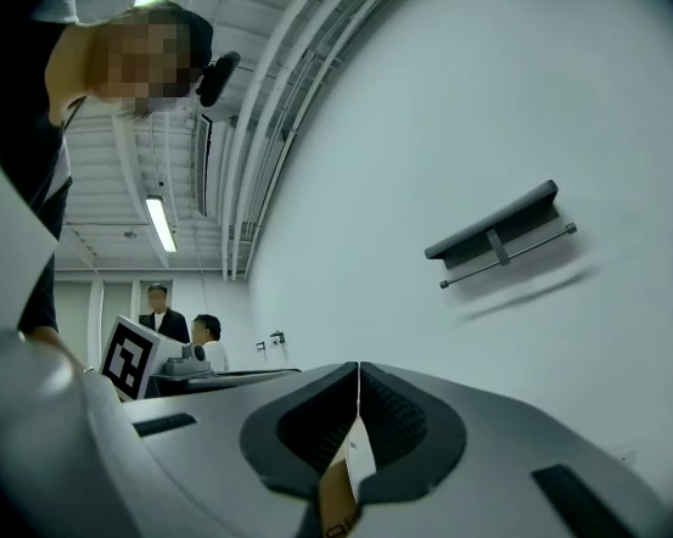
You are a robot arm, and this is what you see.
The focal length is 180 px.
### Where along the depth axis is the surface at [197, 188], counting from the camera?
1. 123.3 centimetres 2. 177.2 centimetres 3. 254.8 centimetres
2

### Hey, which is nearer the camera, the surface at [447, 186] or the surface at [225, 163]?
1. the surface at [447, 186] 2. the surface at [225, 163]
1

### How far does the surface at [310, 358] sit from the surface at [413, 269]?
1. 65.4 centimetres 2. 93.5 centimetres 3. 133.7 centimetres 4. 45.7 centimetres
2

### How far is the surface at [486, 179] located from the surface at [239, 273]?
1. 208.5 centimetres 2. 416.9 centimetres
2

### Which object has the greater depth, the surface at [239, 273] or the surface at [310, 358]?
1. the surface at [239, 273] 2. the surface at [310, 358]
1

### How far off is the surface at [413, 269] from whoever took this picture?
1. 157.3 centimetres 2. 88.5 centimetres 3. 279.5 centimetres 4. 49.8 centimetres
4

### the depth at the surface at [486, 179]?
1. 31.6 centimetres 2. 110.0 centimetres 3. 58.9 centimetres
1

